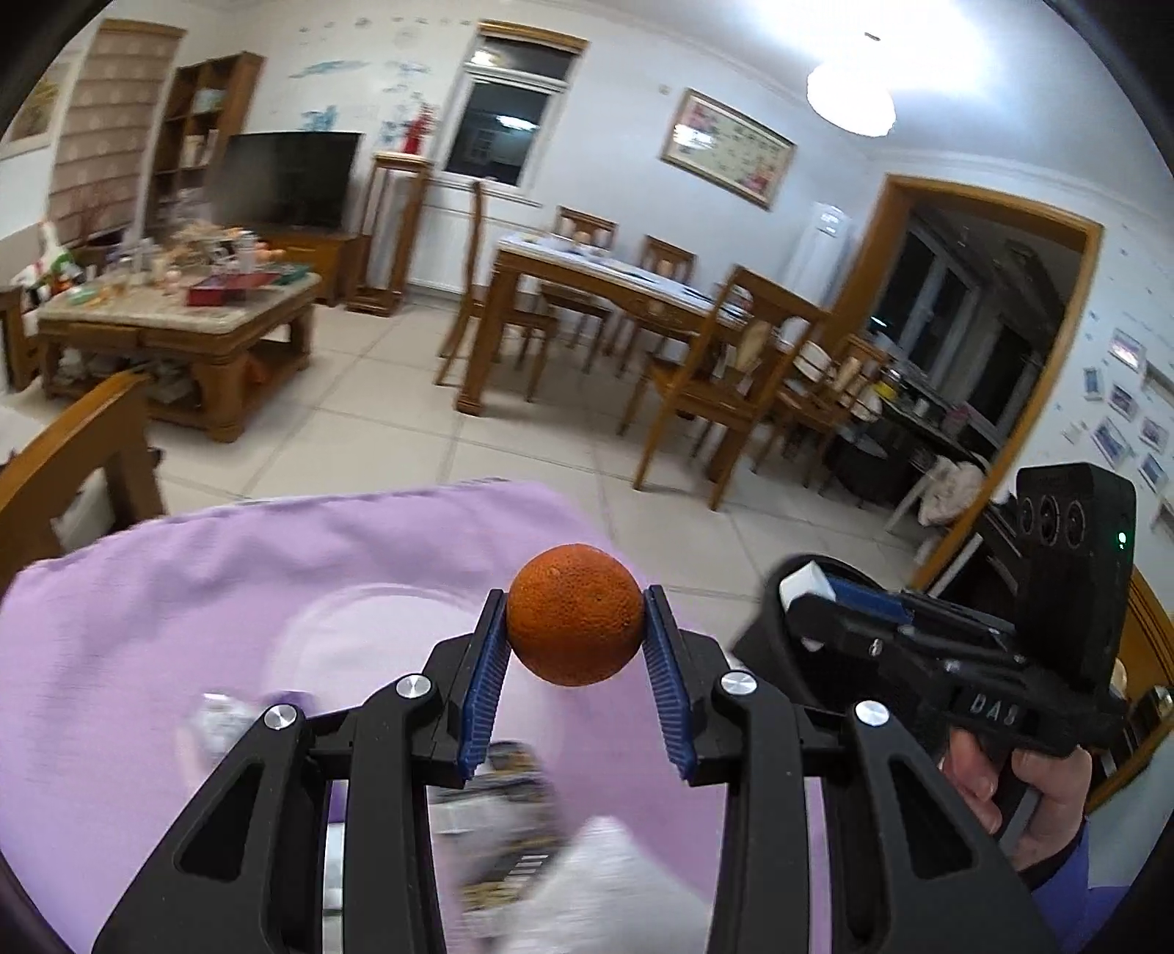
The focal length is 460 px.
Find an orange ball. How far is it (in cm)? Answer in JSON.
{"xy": [572, 604], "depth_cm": 10.3}
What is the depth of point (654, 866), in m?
0.167
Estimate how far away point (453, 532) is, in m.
0.311
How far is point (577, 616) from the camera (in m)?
0.102
